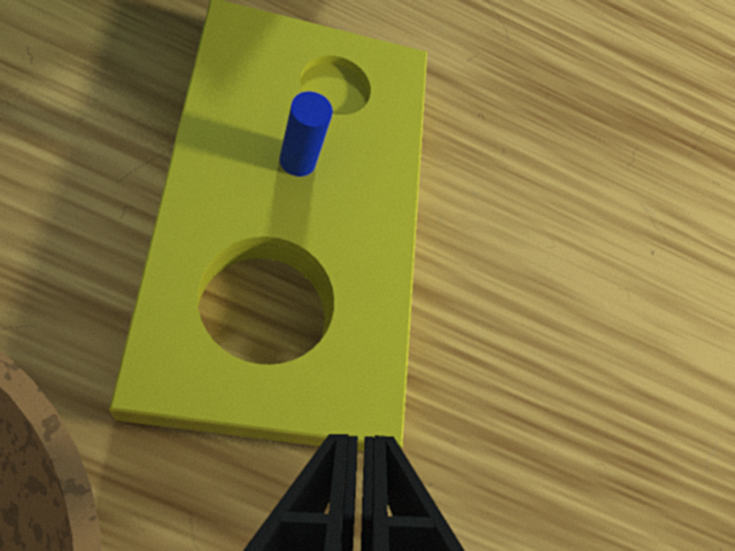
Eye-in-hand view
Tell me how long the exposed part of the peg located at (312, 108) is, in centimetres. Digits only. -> 2.2
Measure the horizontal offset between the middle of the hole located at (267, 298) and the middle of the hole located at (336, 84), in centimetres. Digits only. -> 6.6
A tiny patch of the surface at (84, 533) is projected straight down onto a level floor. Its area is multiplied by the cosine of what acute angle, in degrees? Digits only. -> 0
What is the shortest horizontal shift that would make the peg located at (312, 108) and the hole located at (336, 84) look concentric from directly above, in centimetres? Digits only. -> 2.8
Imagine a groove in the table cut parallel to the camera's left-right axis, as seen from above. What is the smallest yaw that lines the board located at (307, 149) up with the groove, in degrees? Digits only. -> 85
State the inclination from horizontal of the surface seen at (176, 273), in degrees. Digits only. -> 0
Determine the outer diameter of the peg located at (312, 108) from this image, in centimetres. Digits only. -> 1.0
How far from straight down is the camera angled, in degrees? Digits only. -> 26
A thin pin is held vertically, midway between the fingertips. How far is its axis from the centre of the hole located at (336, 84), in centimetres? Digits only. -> 10.5
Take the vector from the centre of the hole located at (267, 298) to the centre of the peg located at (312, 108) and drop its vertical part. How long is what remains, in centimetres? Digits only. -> 3.9
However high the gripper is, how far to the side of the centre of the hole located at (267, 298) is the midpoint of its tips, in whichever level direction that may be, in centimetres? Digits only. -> 4.3
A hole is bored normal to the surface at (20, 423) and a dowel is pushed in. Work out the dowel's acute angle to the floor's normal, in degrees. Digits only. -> 61
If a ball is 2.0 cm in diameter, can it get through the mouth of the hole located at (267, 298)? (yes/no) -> Yes
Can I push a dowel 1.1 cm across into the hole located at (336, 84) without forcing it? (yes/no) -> Yes
